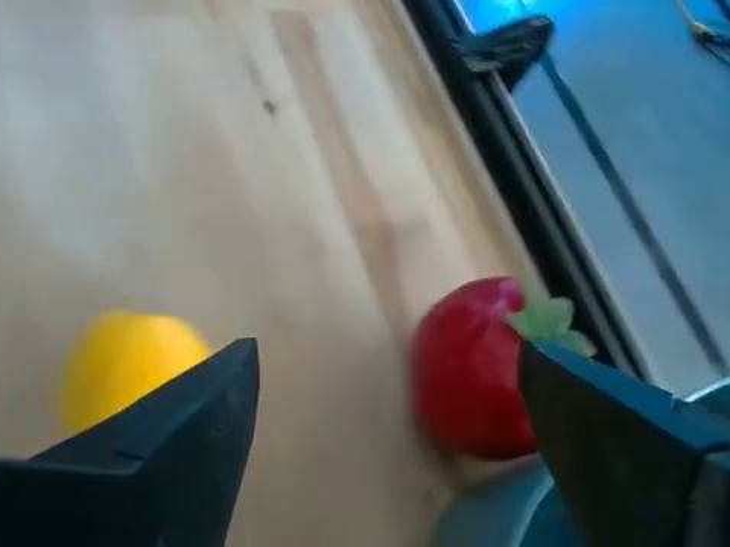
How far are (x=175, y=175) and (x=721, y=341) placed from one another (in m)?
1.892

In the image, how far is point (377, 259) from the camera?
23.9 centimetres

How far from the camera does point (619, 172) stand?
1782mm

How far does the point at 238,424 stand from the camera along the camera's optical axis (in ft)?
0.285

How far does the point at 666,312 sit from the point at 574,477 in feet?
5.777

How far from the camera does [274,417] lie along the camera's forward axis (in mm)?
195

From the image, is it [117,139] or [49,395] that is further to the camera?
[117,139]

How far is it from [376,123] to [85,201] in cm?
15.1

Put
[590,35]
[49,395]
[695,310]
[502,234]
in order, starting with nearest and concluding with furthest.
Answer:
[49,395] → [502,234] → [695,310] → [590,35]

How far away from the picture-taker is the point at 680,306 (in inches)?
63.71

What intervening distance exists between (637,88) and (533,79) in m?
0.537

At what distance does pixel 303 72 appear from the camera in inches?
10.65

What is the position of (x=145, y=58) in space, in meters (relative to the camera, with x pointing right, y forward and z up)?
(-0.109, 0.240, 0.107)

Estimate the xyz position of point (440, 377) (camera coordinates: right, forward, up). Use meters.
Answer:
(0.028, 0.186, -0.039)

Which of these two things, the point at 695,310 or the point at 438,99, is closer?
the point at 438,99

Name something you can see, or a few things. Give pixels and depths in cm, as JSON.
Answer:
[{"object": "red tomato", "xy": [473, 386], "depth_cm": 17.8}, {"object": "yellow lemon", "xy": [130, 365], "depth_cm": 14.5}]

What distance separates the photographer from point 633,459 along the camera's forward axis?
7.1cm

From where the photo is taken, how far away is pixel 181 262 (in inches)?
8.12
